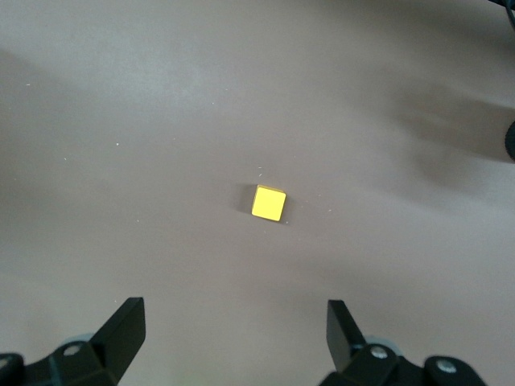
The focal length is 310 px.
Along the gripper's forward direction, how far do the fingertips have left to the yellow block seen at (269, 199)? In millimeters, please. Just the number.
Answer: 372
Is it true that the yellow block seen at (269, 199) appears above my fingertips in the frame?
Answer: yes
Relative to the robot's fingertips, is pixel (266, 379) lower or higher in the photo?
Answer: lower
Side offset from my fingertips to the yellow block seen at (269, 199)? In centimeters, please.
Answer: right by 3.1
